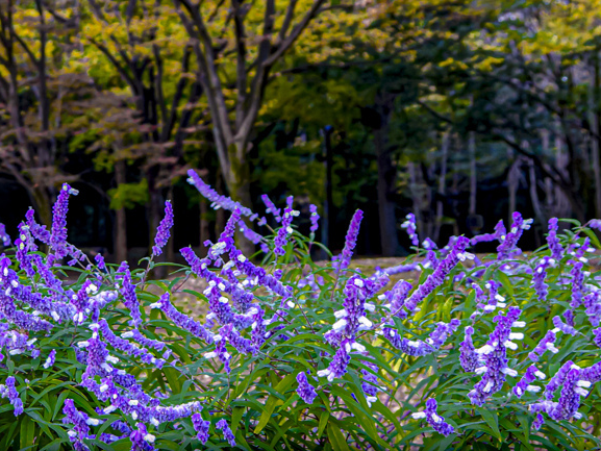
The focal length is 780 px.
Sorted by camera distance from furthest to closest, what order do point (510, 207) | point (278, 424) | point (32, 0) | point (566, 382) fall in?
point (510, 207)
point (32, 0)
point (278, 424)
point (566, 382)

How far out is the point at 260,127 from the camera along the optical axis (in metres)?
22.6

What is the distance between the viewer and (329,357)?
257 cm

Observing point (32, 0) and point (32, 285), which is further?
point (32, 0)

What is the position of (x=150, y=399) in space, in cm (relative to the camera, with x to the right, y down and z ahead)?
(-48, 55, 248)

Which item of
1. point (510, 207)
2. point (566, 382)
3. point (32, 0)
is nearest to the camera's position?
point (566, 382)

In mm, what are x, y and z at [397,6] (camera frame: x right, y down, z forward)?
(1804, -4066, 14445)

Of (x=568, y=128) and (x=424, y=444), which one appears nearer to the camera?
(x=424, y=444)

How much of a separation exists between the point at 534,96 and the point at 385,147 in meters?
4.00

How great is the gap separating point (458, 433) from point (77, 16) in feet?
58.5

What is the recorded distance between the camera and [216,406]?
8.60ft

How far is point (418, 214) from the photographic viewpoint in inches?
956

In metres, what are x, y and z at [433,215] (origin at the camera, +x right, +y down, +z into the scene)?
(4.40, -0.34, 25.56)

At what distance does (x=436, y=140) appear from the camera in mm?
22496

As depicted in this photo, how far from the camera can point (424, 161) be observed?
22518 millimetres

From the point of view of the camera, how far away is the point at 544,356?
295cm

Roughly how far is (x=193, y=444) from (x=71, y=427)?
38cm

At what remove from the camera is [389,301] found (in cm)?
325

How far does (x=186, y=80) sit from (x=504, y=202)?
1393 centimetres

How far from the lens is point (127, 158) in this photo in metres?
19.4

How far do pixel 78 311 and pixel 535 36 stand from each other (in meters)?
16.5

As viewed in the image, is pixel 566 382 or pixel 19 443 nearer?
pixel 566 382

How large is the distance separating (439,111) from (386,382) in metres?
19.4
